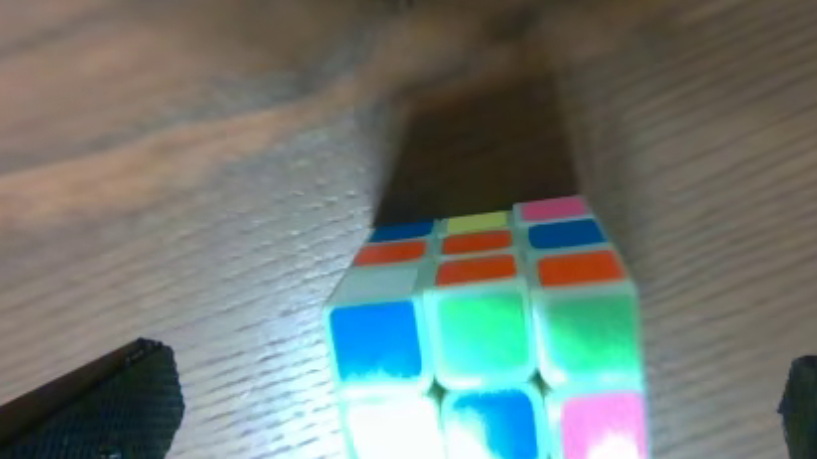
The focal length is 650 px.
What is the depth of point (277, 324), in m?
0.17
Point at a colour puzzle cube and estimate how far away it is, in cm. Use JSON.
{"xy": [484, 312], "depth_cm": 11.4}
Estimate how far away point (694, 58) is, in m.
0.16
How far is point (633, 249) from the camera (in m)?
0.17
